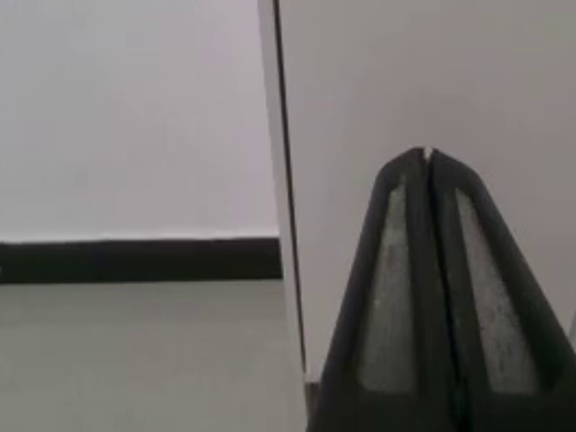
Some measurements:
pixel 380,118 range from camera (cm)	43.4
pixel 245,197 range from camera (cm)	82.4
pixel 201,186 range from camera (cm)	81.6
pixel 18,164 range from camera (cm)	80.6
pixel 511,145 range from camera (cm)	44.9
